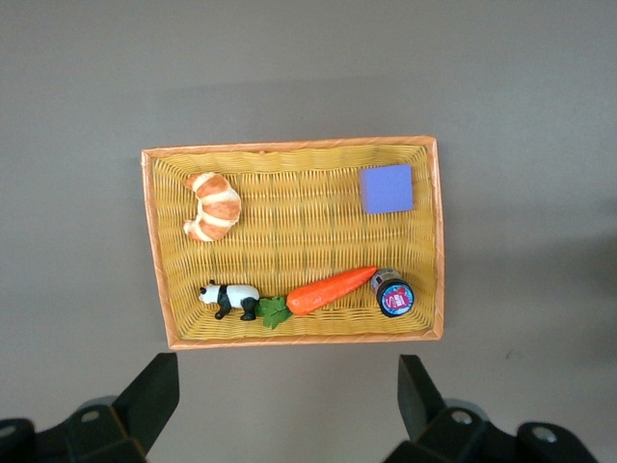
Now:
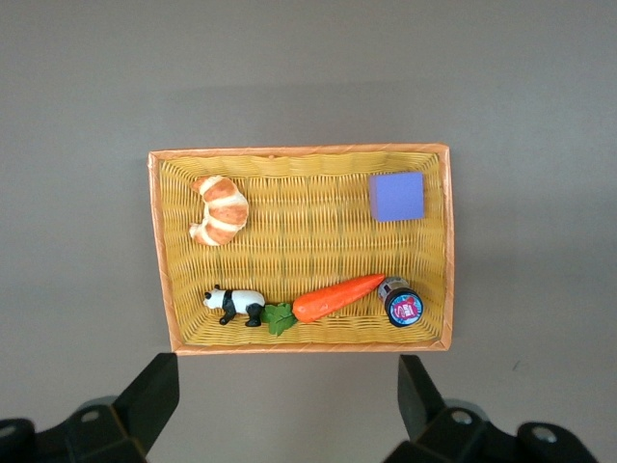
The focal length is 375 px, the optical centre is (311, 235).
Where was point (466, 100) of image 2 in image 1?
[453, 93]
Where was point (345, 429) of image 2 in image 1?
[342, 421]
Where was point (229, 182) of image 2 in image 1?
[222, 179]
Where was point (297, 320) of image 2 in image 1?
[291, 313]
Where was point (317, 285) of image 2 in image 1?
[311, 279]
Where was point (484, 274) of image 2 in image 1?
[475, 264]
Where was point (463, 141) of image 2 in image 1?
[451, 133]
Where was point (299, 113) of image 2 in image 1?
[289, 109]
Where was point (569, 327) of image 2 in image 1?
[560, 315]
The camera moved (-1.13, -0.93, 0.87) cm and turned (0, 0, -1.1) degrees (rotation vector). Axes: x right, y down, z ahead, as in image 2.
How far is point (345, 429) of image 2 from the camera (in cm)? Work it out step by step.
Same point in image 1: (342, 421)
Lens distortion: small
With the camera's turn undone = (342, 421) rotated by (0, 0, 1.1) degrees = (338, 422)
Shift in x = 338 - 345 = -7 px, too small to triangulate
Estimated depth ~ 61.0 cm
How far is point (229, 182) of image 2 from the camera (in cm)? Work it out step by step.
Same point in image 1: (222, 179)
Lens distortion: small
With the camera's turn undone = (222, 179) rotated by (0, 0, 1.1) degrees = (223, 177)
Shift in x = 223 - 229 = -6 px, too small to triangulate
Estimated depth ~ 51.9 cm
